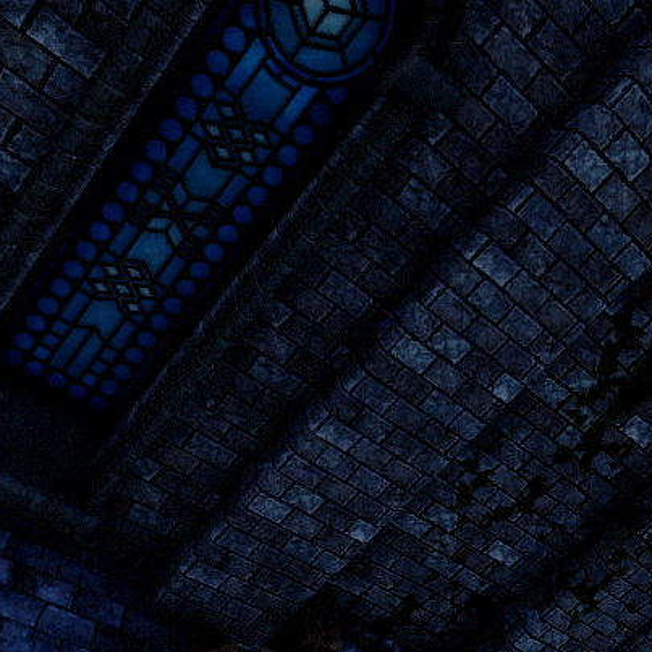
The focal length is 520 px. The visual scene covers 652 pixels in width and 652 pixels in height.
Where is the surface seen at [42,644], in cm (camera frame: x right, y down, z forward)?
(-174, 195, 328)

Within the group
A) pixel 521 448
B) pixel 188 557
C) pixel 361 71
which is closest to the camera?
pixel 361 71

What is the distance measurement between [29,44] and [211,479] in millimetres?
2948

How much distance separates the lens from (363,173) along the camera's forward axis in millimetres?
2778

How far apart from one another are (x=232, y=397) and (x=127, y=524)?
134cm

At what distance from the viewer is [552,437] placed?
4.15m

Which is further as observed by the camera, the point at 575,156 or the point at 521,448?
the point at 521,448

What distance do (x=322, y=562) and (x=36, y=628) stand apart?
1.90 meters

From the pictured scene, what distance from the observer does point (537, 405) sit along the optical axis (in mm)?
3993

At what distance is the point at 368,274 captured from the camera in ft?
10.9

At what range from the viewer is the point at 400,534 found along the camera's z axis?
4374 millimetres

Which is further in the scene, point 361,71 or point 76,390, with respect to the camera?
point 76,390

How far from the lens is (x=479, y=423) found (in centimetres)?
361

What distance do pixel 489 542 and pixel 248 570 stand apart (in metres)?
2.08

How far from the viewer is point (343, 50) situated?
3.14 m

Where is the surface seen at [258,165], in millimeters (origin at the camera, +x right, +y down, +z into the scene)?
(-451, -1066, 3373)

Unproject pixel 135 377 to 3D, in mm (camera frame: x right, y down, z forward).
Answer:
(-1441, 383, 3919)

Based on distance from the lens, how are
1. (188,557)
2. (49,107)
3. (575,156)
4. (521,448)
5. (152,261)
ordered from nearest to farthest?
1. (49,107)
2. (575,156)
3. (152,261)
4. (188,557)
5. (521,448)

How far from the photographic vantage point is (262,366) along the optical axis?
11.5ft

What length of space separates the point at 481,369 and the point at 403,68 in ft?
6.26

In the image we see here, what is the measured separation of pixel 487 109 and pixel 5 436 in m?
3.71

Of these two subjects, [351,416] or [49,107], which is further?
[351,416]

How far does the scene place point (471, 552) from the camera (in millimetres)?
4584
